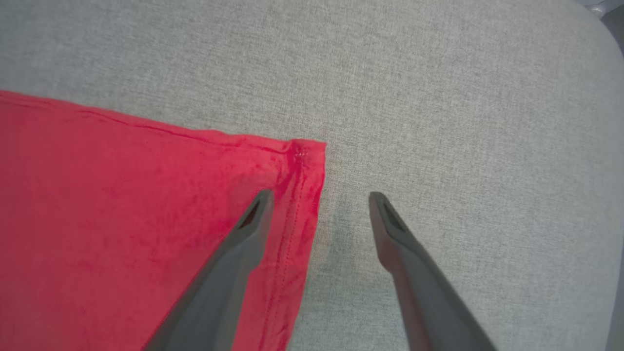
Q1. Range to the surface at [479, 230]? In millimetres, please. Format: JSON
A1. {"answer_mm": 160}

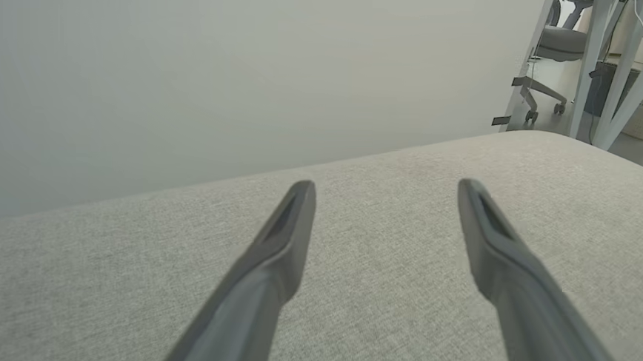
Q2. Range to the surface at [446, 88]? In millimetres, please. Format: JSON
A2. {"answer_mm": 655}

